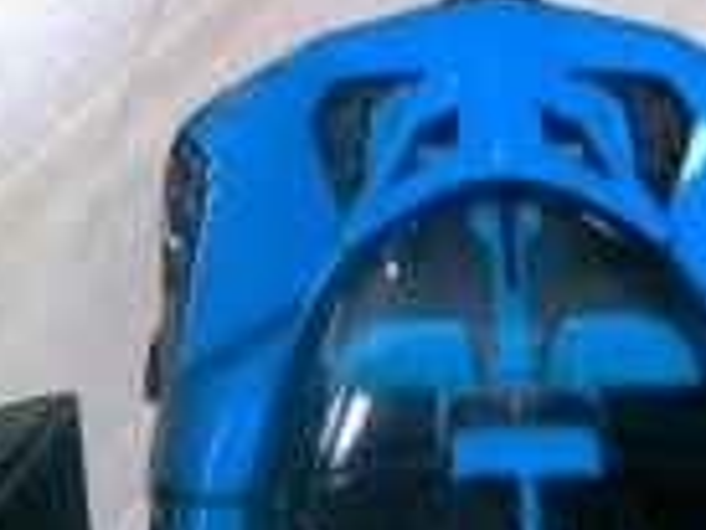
If I'm looking through this camera, how far away is the surface at (74, 54) (cm)? Format: JSON -> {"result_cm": 15.1}
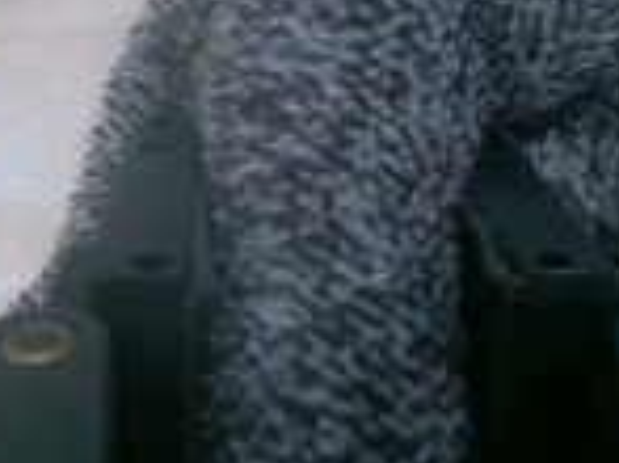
If I'm looking through this camera, how far away is the surface at (23, 73) (cm)? Format: JSON -> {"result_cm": 11.8}
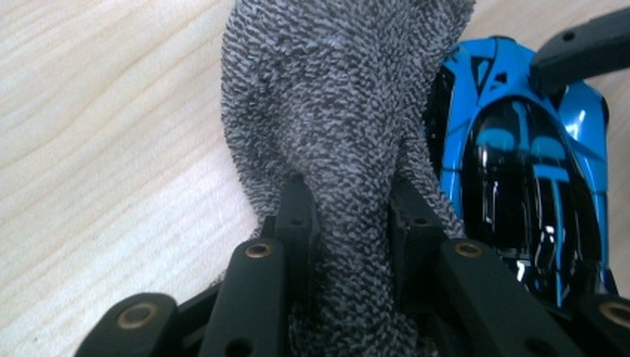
If I'm looking through this camera, how far away is the surface at (31, 247) (cm)? Format: JSON -> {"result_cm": 11.0}
